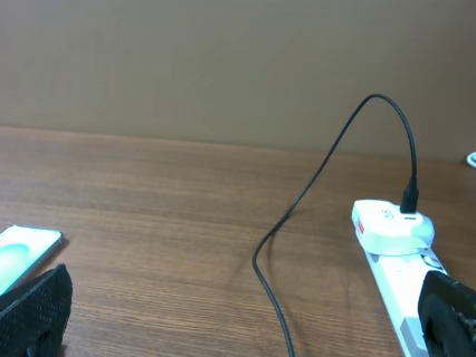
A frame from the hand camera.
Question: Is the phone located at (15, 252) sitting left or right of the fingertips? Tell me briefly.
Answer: It's left for the phone located at (15, 252).

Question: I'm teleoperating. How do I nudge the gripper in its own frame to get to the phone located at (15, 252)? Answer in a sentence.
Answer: The gripper should go 9.2 inches to the left, 6.6 inches down and 8.5 inches forward.

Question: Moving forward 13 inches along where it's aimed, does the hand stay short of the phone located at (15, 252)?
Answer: no

